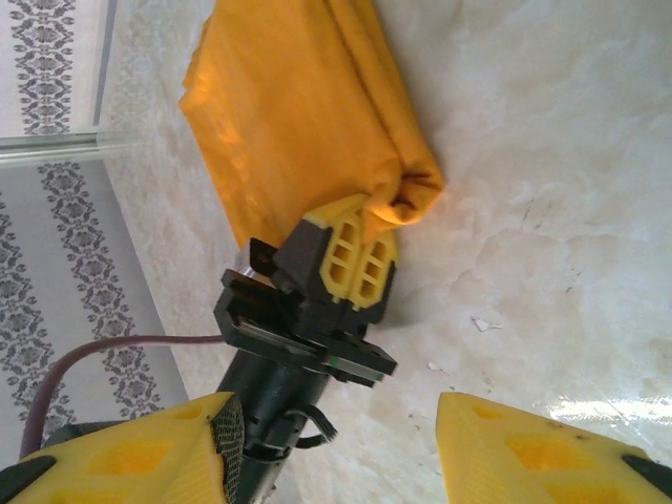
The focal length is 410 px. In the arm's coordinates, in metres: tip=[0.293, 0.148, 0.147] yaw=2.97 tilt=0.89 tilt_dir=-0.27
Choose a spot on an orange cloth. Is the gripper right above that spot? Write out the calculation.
Orange cloth: at (295, 104)
Spot straight below the gripper: (584, 264)
Error right in the picture ≈ -0.165 m
Error up in the picture ≈ 0.062 m
Picture right, in the arm's axes = (cos(yaw), sin(yaw)) = (cos(2.97), sin(2.97)) = (-0.985, 0.171)
Picture up, in the arm's axes = (-sin(yaw), cos(yaw)) = (-0.171, -0.985)
Move = error right * picture right + error up * picture up = -0.165 * (-0.985, 0.171) + 0.062 * (-0.171, -0.985) = (0.152, -0.089) m
Goal = tip + move = (0.293, 0.148) + (0.152, -0.089) = (0.445, 0.059) m
Distance to move = sqrt(0.152^2 + (-0.089)^2) = 0.176 m
Lined up (within 0.02 m)? 0.176 >= 0.02, so no
